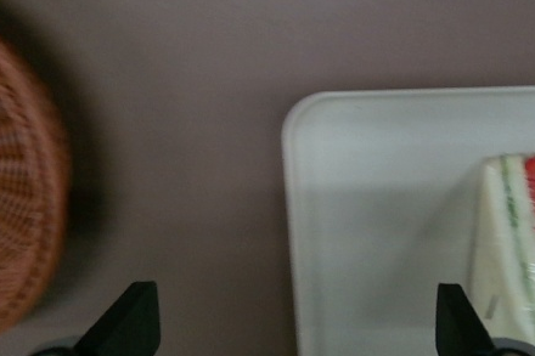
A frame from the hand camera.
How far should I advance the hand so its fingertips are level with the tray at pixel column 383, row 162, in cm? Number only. 18.2
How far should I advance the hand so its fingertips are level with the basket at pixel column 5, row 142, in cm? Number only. 18.4
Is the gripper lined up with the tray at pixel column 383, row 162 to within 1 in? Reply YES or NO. NO
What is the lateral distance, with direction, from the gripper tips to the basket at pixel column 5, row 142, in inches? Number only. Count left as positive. 9.0
